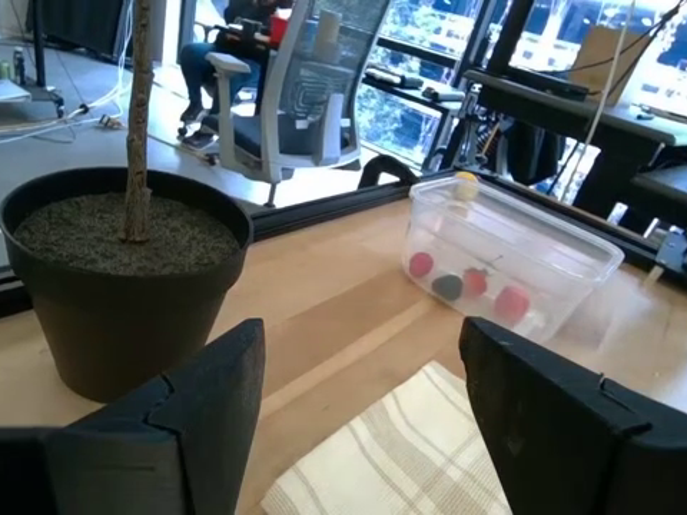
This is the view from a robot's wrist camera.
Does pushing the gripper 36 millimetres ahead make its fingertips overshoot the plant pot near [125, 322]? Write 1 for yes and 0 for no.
0
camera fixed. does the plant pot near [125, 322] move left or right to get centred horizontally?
right
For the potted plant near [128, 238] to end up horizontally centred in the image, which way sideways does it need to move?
right
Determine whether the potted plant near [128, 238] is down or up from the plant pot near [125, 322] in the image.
up
